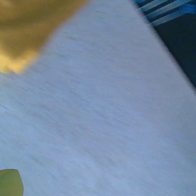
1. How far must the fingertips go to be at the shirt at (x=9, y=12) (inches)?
8.3
